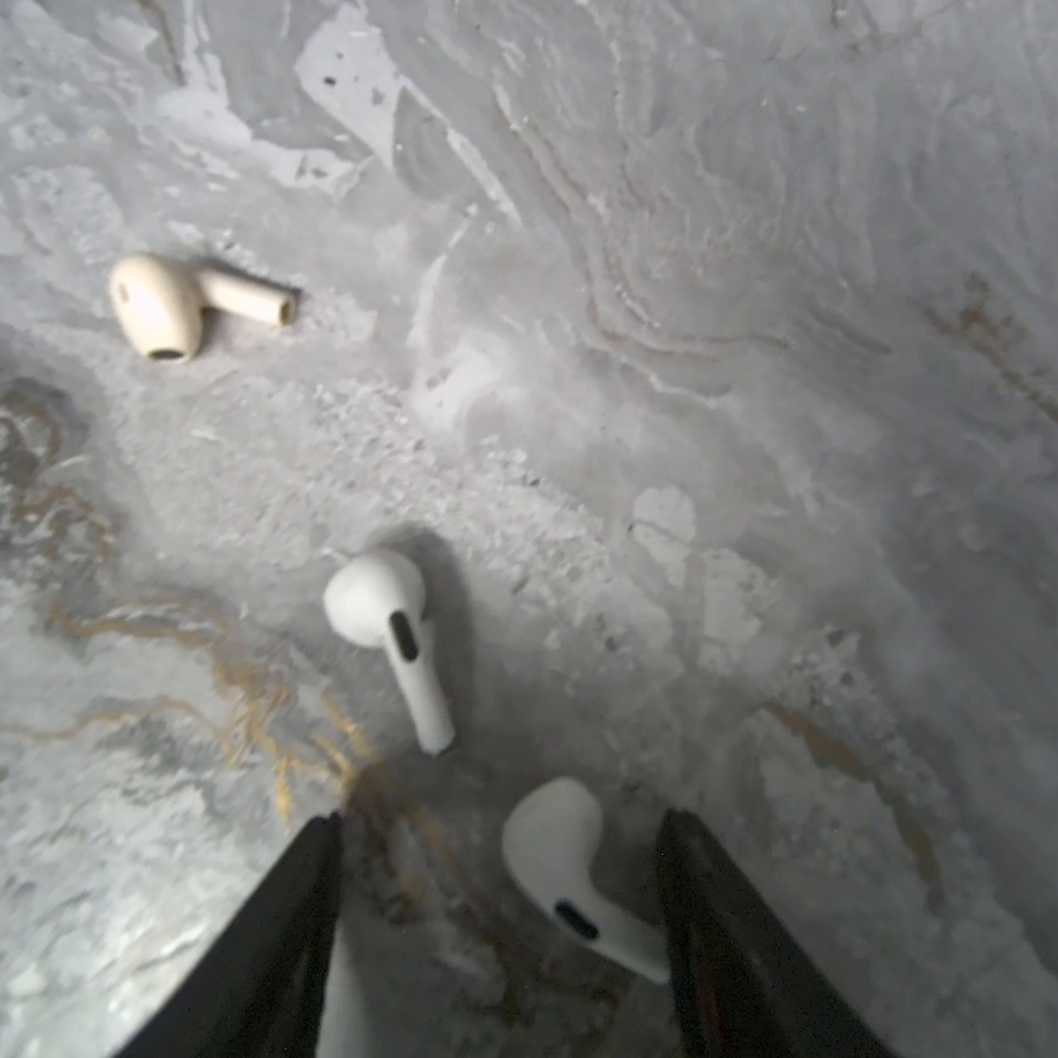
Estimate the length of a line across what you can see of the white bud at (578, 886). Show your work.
Physical size ~ 3.0 cm
Edges: (532, 792), (618, 965)
Size in the image = sqrt((618 - 532)**2 + (965 - 792)**2) = 193 px
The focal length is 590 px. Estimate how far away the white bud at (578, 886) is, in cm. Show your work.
Depth = focal length * physical size / size in the image = 590 * 3.0 / 193 = 9.2 cm
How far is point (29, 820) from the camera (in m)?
0.102
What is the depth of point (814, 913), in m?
0.096
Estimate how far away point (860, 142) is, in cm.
12.1
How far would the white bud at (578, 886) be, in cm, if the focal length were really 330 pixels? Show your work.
Depth = focal length * physical size / size in the image = 330 * 3.0 / 193 = 5.1 cm
